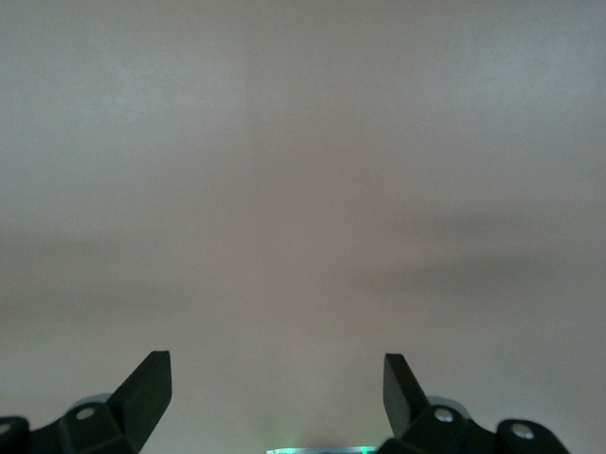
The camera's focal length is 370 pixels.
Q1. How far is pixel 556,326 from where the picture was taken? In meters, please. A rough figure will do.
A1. I'd estimate 0.58 meters.

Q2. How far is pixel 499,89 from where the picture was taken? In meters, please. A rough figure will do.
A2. I'd estimate 0.49 meters.

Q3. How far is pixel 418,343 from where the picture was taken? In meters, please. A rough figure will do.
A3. I'd estimate 0.59 meters.

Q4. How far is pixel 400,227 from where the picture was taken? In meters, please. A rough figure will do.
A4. I'd estimate 0.54 meters.

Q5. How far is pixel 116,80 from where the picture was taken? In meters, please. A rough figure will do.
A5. I'd estimate 0.50 meters.

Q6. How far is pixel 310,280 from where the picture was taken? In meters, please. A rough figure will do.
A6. I'd estimate 0.56 meters.

